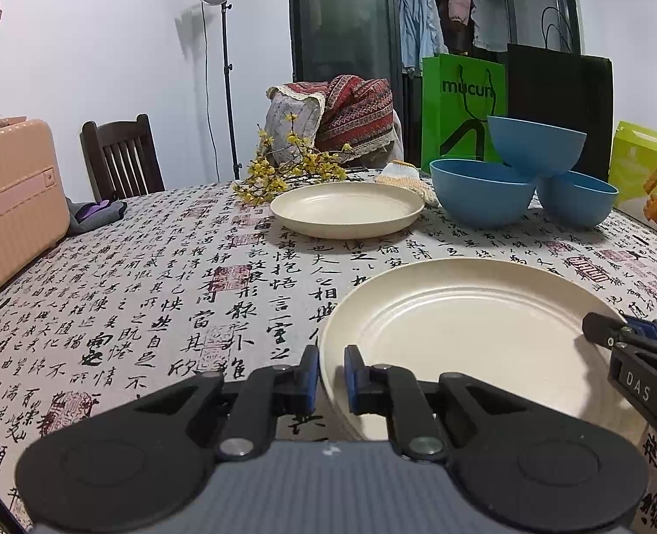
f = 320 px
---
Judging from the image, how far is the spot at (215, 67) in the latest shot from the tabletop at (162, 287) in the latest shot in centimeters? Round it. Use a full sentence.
The distance of the spot at (215, 67) in the latest shot from the tabletop at (162, 287) in the latest shot is about 169 centimeters.

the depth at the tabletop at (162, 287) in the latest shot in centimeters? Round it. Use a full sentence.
The estimated depth of the tabletop at (162, 287) in the latest shot from the camera is 29 centimeters.

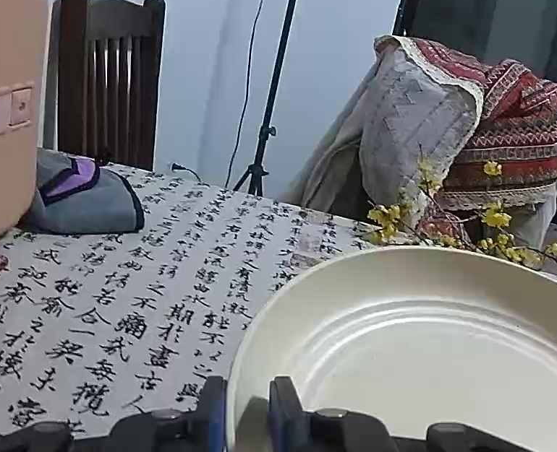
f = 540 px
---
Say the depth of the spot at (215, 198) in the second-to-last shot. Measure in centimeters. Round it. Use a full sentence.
In camera coordinates, the spot at (215, 198) in the second-to-last shot has a depth of 58 centimeters.

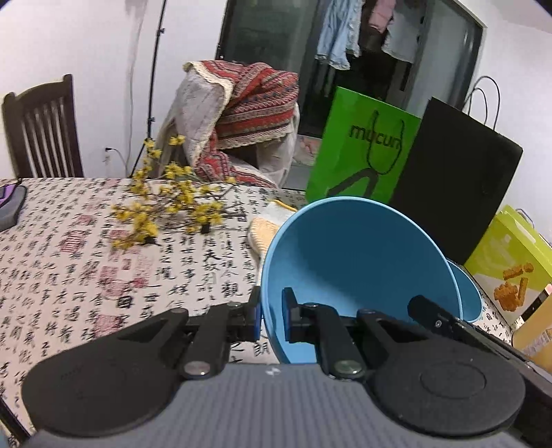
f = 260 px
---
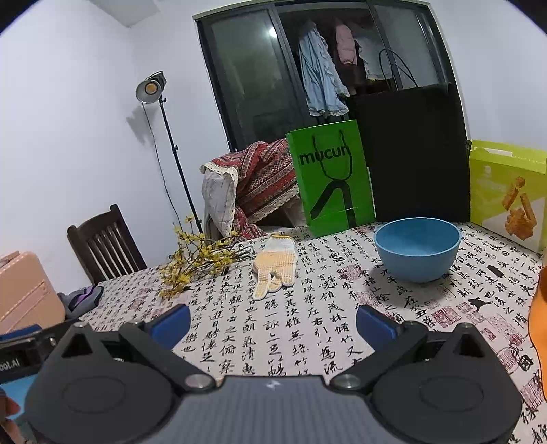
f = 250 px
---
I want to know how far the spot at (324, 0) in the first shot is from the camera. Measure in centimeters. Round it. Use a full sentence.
The depth at the spot at (324, 0) in the first shot is 156 centimeters.

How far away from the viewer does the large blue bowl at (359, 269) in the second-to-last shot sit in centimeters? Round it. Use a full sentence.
The camera sees the large blue bowl at (359, 269) in the second-to-last shot at a depth of 21 centimeters.

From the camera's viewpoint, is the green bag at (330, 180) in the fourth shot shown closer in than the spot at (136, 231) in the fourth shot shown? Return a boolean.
True

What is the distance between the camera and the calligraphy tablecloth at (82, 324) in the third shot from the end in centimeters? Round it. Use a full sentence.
The depth of the calligraphy tablecloth at (82, 324) in the third shot from the end is 36 centimeters.

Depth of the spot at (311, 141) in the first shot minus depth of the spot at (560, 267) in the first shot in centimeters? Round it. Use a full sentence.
Depth-wise, the spot at (311, 141) in the first shot exceeds the spot at (560, 267) in the first shot by 68 centimeters.

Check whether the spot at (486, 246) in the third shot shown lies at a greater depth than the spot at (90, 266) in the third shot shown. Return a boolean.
True

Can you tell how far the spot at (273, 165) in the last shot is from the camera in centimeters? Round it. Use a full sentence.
Looking through the camera, the spot at (273, 165) in the last shot is about 112 centimeters away.

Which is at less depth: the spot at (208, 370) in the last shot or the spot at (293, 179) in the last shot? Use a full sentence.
For the spot at (208, 370) in the last shot versus the spot at (293, 179) in the last shot, closer to the camera is the spot at (208, 370) in the last shot.

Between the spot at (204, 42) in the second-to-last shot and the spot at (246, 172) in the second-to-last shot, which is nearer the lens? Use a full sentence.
The nearer to the camera, of the spot at (246, 172) in the second-to-last shot and the spot at (204, 42) in the second-to-last shot, is the spot at (246, 172) in the second-to-last shot.

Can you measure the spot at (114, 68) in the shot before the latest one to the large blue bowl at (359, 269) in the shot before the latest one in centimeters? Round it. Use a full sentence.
The distance separating the spot at (114, 68) in the shot before the latest one and the large blue bowl at (359, 269) in the shot before the latest one is roughly 166 centimeters.

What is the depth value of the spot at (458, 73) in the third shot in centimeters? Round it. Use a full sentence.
From the lens, the spot at (458, 73) in the third shot is about 167 centimeters away.

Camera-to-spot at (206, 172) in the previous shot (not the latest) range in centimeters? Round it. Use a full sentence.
The depth at the spot at (206, 172) in the previous shot (not the latest) is 79 centimeters.

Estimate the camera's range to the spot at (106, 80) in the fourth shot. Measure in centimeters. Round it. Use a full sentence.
The range from the camera to the spot at (106, 80) in the fourth shot is 113 centimeters.

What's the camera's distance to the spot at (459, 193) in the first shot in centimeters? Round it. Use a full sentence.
The spot at (459, 193) in the first shot appears at a camera distance of 35 centimeters.

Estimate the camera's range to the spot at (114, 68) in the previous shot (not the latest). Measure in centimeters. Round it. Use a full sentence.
From where the picture was taken, the spot at (114, 68) in the previous shot (not the latest) is about 108 centimeters away.

